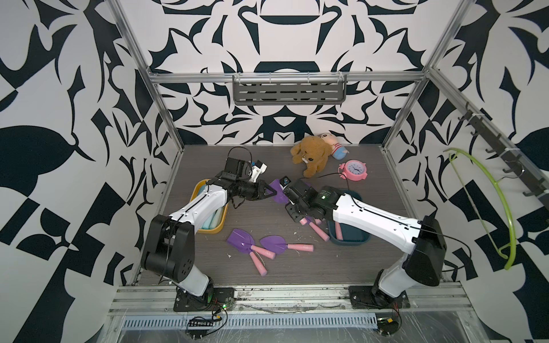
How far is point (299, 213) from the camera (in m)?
0.692
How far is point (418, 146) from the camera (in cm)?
101.4
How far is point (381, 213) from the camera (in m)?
0.494
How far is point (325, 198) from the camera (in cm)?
55.7
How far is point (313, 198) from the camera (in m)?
0.605
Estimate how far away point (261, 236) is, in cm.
89.1
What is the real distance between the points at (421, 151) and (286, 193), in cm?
74.9
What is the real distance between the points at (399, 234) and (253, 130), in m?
0.898
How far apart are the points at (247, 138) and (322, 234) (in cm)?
66.5
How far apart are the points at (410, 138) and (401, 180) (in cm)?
22.5
